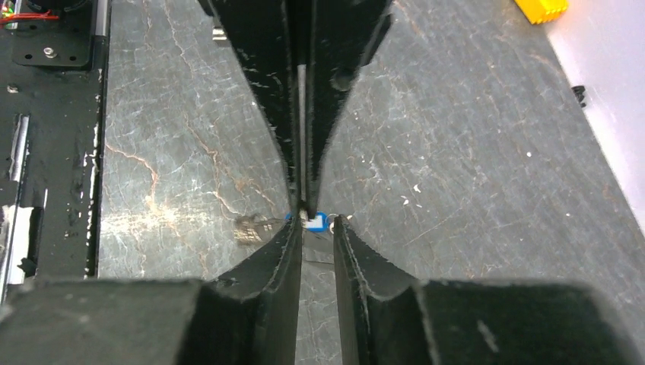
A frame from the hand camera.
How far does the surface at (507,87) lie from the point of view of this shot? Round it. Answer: Roughly 52 cm.
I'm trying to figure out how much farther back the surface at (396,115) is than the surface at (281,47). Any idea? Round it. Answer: Roughly 35 cm.
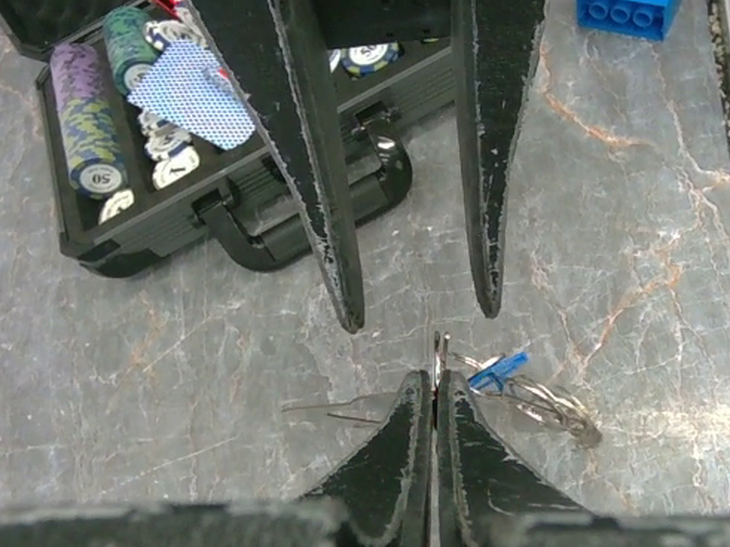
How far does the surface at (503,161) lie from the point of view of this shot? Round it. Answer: Roughly 13 cm.
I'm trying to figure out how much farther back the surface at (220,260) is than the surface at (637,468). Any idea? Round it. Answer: Roughly 16 cm.
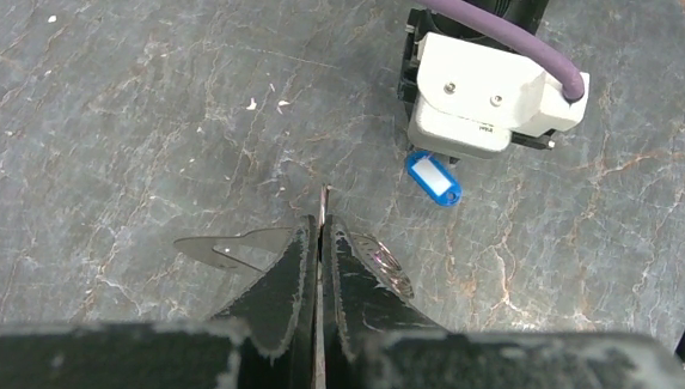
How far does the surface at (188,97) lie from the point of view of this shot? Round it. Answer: Roughly 41 cm.
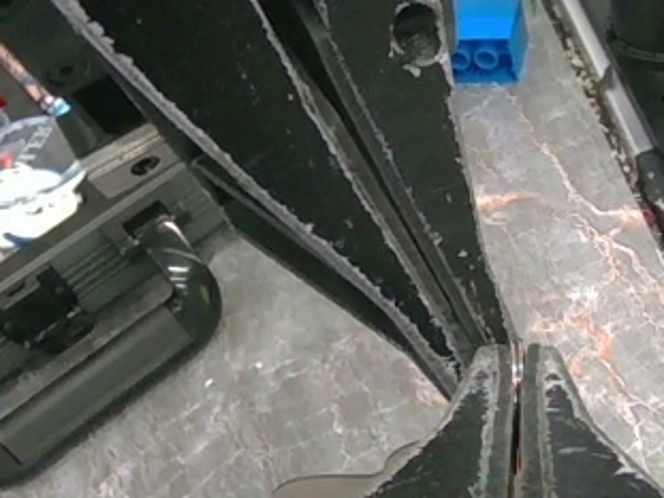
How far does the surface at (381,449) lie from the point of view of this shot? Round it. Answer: Roughly 39 cm.
